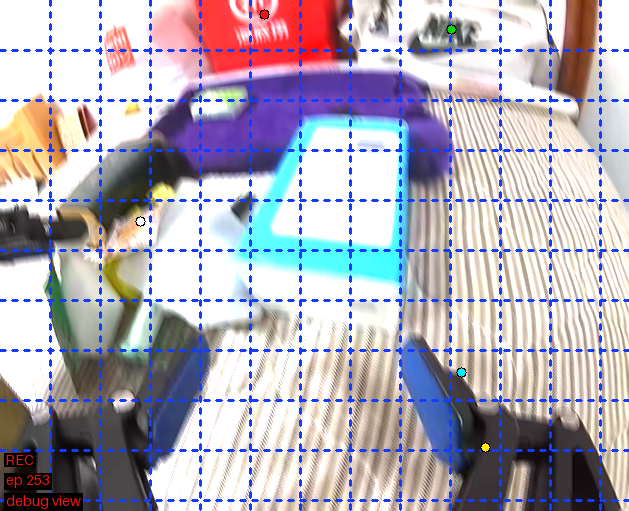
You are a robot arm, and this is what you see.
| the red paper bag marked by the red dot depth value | 400 millimeters |
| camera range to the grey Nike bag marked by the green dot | 337 millimeters |
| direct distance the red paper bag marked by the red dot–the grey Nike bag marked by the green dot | 300 millimeters |
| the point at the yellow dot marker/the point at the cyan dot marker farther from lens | The point at the cyan dot marker |
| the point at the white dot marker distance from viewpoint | 216 millimeters |
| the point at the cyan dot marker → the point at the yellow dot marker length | 119 millimeters |
